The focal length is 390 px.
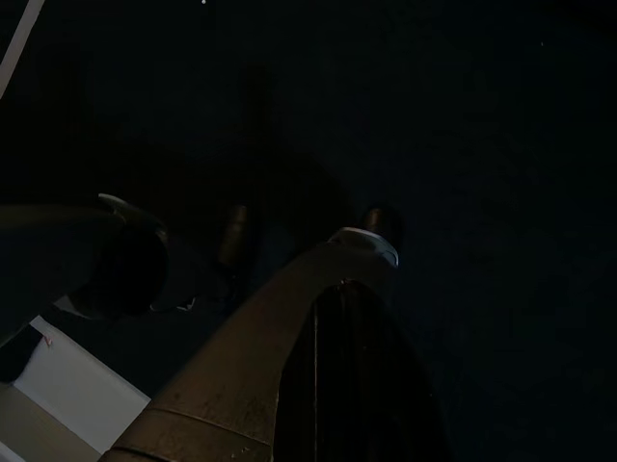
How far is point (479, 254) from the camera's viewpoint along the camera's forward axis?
0.616 m

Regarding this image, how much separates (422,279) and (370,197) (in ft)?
0.516

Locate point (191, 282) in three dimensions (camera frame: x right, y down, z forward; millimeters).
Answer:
(-132, 64, 437)

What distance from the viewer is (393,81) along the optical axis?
0.644 meters

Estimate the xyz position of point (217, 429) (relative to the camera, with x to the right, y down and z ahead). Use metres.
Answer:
(-0.024, 0.054, 0.102)

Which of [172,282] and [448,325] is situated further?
[448,325]

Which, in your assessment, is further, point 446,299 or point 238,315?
point 446,299

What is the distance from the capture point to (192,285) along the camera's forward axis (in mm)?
442

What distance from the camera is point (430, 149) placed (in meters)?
0.632

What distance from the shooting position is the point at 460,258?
620 millimetres

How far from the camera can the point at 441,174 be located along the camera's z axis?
0.628 m

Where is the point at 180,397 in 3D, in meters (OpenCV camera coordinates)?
(-0.037, 0.050, 0.113)

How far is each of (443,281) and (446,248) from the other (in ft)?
0.173

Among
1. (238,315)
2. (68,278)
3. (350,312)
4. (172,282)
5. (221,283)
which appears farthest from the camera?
(221,283)

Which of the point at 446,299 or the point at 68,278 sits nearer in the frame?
the point at 68,278

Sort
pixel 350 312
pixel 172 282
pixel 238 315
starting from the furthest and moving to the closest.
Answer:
pixel 172 282, pixel 238 315, pixel 350 312

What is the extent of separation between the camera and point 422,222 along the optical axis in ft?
2.071

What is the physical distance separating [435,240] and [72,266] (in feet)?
1.680

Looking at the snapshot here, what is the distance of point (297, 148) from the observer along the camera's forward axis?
670 mm

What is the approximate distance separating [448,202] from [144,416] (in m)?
0.586

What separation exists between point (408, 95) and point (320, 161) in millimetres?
179

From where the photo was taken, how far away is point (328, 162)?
66.0 cm

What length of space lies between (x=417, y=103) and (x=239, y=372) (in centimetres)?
60.7
